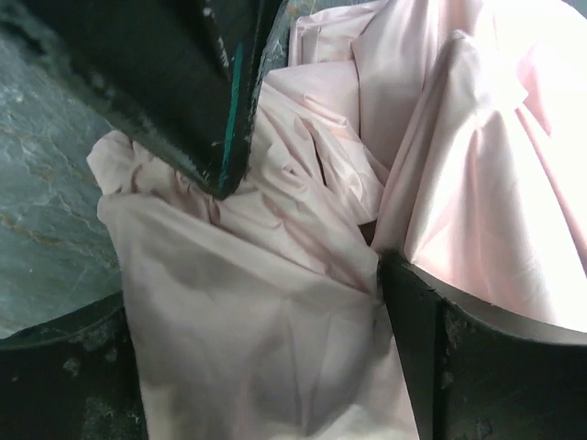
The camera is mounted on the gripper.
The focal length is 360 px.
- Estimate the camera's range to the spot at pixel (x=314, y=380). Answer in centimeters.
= 11.6
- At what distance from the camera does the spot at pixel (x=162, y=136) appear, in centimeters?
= 6.8
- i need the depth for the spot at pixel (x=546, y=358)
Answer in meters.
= 0.055
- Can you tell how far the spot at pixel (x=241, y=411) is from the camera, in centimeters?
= 10.9
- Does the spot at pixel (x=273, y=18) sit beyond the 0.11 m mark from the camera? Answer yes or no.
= no
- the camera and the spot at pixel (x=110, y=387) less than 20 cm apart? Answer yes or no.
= yes
